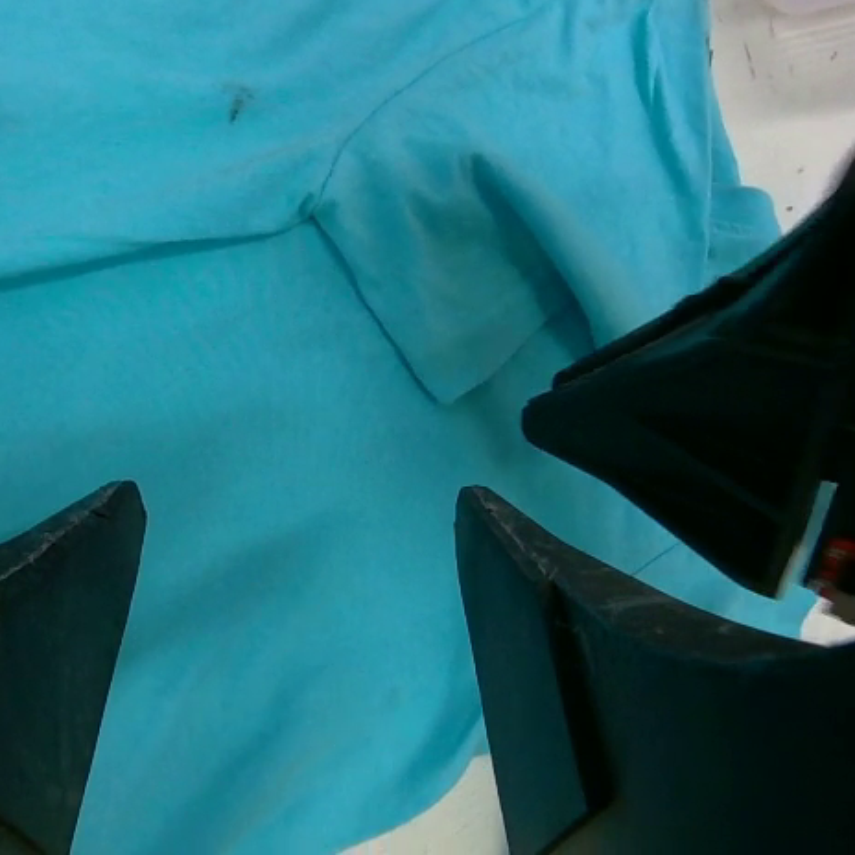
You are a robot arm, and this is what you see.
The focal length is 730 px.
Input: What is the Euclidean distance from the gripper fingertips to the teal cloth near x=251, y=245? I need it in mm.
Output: 100
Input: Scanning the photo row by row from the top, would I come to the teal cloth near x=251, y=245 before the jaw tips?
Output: yes
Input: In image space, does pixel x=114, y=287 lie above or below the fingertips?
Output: above
